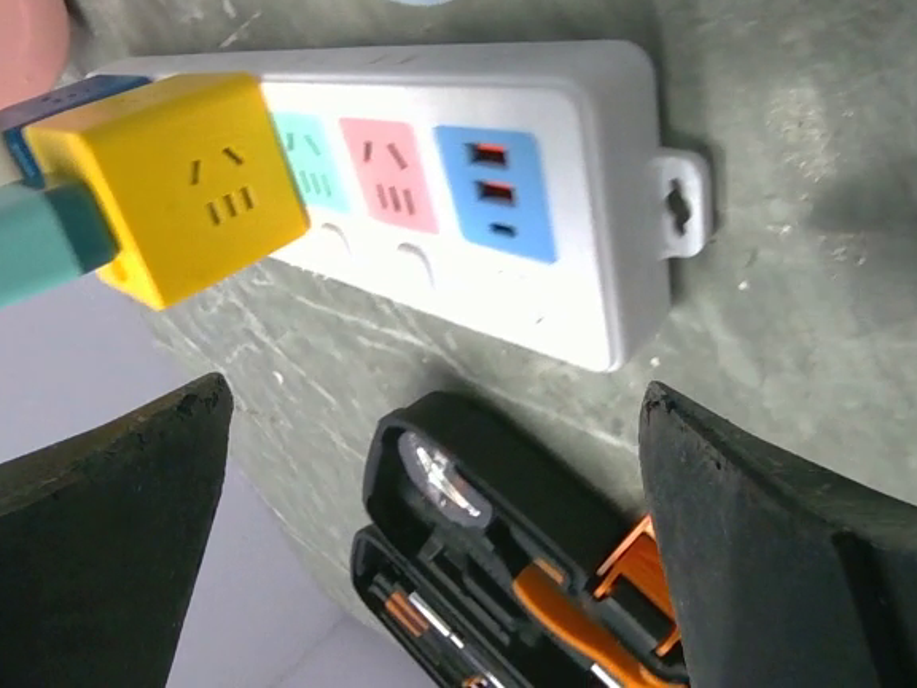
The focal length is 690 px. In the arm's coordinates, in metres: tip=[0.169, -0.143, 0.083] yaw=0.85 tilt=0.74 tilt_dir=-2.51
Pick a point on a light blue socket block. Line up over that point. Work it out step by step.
Light blue socket block: pixel (11, 241)
Spot straight below the gripper: (559, 290)
Offset right in the image ≈ -0.127 m
Offset up in the image ≈ -0.001 m
Image right, in the arm's axes = (cos(yaw), sin(yaw)) = (cos(0.85), sin(0.85)) = (0.660, 0.751)
Image up, in the arm's axes = (-sin(yaw), cos(yaw)) = (-0.751, 0.660)
Move = offset right × image right + offset up × image up = -0.127 × (0.660, 0.751) + (-0.001) × (-0.751, 0.660) = (-0.083, -0.096) m
Target = tip + move = (0.169, -0.143) + (-0.083, -0.096) = (0.086, -0.239) m
Length of the move = √((-0.083)² + (-0.096)²) = 0.127 m
Lined up to begin with (within 0.02 m)? 0.127 ≥ 0.02, so no
